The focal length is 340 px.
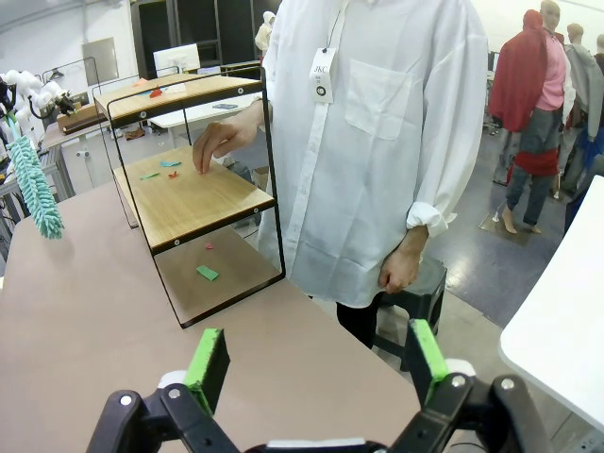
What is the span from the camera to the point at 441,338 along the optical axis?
145.2 cm

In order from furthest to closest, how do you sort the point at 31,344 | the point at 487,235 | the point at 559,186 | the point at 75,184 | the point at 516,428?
the point at 75,184 > the point at 559,186 > the point at 487,235 > the point at 31,344 > the point at 516,428

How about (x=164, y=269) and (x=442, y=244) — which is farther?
(x=442, y=244)

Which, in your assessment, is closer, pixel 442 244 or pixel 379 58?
pixel 379 58

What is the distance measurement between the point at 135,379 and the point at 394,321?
1.25 metres

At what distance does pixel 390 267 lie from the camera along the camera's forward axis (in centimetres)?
60.6

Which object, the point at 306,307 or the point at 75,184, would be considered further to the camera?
the point at 75,184

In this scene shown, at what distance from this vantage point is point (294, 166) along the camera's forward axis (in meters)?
0.65

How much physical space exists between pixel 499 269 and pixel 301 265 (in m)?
1.64

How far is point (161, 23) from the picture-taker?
16.234 ft

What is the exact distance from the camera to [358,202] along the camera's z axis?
1.962ft

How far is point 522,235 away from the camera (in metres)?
2.12

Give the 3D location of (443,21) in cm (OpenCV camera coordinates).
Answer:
(21.7, -33.1, 41.8)

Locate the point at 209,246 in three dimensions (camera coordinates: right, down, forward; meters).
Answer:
(-0.198, 0.023, 0.711)

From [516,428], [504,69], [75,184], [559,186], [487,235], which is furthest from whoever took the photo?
[75,184]

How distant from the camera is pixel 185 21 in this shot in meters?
5.28

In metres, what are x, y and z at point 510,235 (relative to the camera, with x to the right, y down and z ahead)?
(1.493, -0.006, 2.129)

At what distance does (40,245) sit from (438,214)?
3.220 feet

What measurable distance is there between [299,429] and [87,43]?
6045mm

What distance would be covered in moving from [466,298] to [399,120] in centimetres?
148.4

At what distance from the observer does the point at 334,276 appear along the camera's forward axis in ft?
2.34

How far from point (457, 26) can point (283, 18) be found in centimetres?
34.8

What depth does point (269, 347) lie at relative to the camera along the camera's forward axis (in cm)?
48.7
